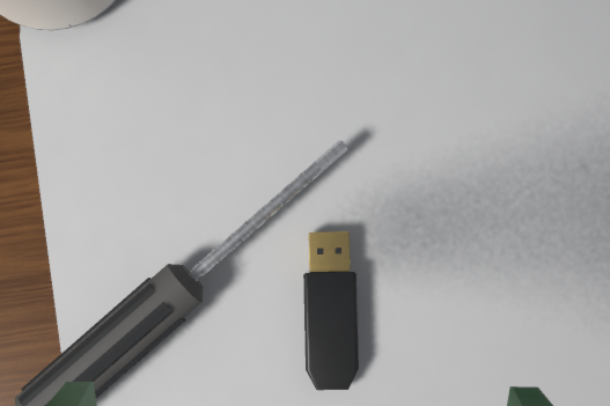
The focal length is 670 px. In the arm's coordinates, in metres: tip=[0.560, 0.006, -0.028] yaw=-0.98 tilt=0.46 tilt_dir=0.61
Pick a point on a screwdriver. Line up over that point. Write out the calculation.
Screwdriver: pixel (147, 314)
Spot straight below the gripper: (301, 361)
Offset right in the picture ≈ -0.043 m
Offset up in the picture ≈ 0.015 m
Picture right, in the arm's axes = (cos(yaw), sin(yaw)) = (cos(-0.98), sin(-0.98)) = (0.557, -0.830)
Picture up, in the arm's axes = (-sin(yaw), cos(yaw)) = (0.830, 0.557)
Move = offset right × picture right + offset up × picture up = -0.043 × (0.557, -0.830) + 0.015 × (0.830, 0.557) = (-0.012, 0.044) m
Target = tip + move = (0.560, 0.006) + (-0.012, 0.044) = (0.548, 0.050) m
Length of the move = √((-0.012)² + 0.044²) = 0.046 m
Lined up before the move (within 0.02 m)? 0.046 ≥ 0.02, so no
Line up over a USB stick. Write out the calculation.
USB stick: pixel (330, 312)
Spot straight below the gripper: (301, 361)
Offset right in the picture ≈ 0.008 m
Offset up in the picture ≈ 0.015 m
Picture right, in the arm's axes = (cos(yaw), sin(yaw)) = (cos(-0.98), sin(-0.98)) = (0.557, -0.830)
Picture up, in the arm's axes = (-sin(yaw), cos(yaw)) = (0.830, 0.557)
Move = offset right × picture right + offset up × picture up = 0.008 × (0.557, -0.830) + 0.015 × (0.830, 0.557) = (0.017, 0.002) m
Target = tip + move = (0.560, 0.006) + (0.017, 0.002) = (0.577, 0.008) m
Length of the move = √(0.017² + 0.002²) = 0.017 m
Lined up before the move (within 0.02 m)? 0.017 < 0.02, so yes
